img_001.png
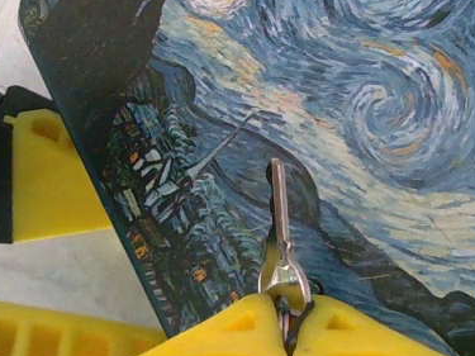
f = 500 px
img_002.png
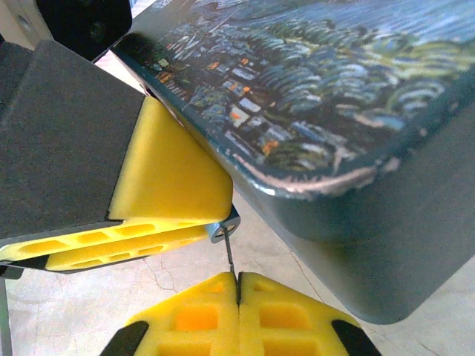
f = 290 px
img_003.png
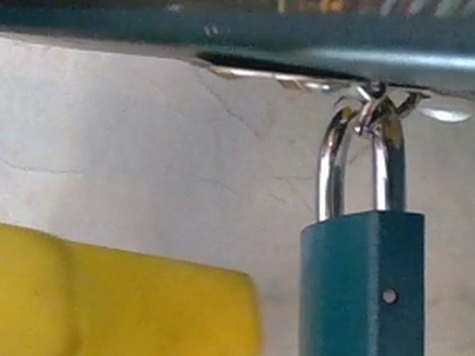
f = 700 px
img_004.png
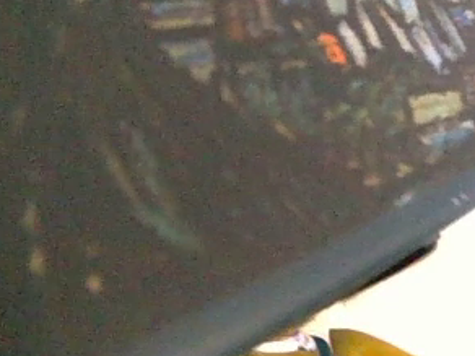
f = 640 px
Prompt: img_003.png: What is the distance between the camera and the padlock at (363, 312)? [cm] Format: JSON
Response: {"result_cm": 7.6}

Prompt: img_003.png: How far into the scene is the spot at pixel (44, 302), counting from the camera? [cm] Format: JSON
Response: {"result_cm": 7.3}

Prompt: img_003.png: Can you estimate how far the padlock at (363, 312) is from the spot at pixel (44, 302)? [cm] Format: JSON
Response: {"result_cm": 3.3}

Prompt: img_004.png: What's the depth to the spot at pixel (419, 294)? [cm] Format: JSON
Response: {"result_cm": 29.7}

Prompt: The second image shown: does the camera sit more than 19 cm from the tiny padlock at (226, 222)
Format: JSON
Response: {"result": false}

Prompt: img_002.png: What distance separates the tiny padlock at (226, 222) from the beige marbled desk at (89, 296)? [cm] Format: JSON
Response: {"result_cm": 19.4}

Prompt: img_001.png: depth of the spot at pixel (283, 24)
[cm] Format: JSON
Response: {"result_cm": 11.6}

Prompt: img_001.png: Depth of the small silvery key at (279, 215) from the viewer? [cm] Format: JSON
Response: {"result_cm": 10.0}

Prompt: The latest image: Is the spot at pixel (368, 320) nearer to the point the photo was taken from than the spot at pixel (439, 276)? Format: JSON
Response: {"result": true}

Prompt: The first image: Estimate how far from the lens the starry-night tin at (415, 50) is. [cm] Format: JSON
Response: {"result_cm": 9.9}

